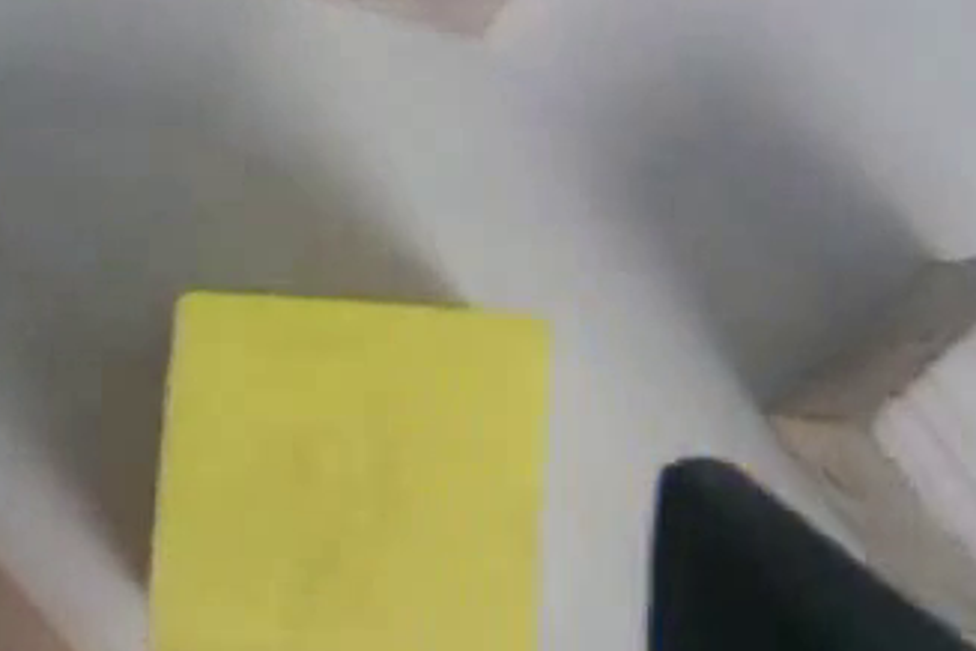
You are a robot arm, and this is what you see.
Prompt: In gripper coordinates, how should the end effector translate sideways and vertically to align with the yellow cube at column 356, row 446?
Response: right: 0.4 inches and down: 1.9 inches

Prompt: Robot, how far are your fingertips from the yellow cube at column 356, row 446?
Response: 4.4 inches

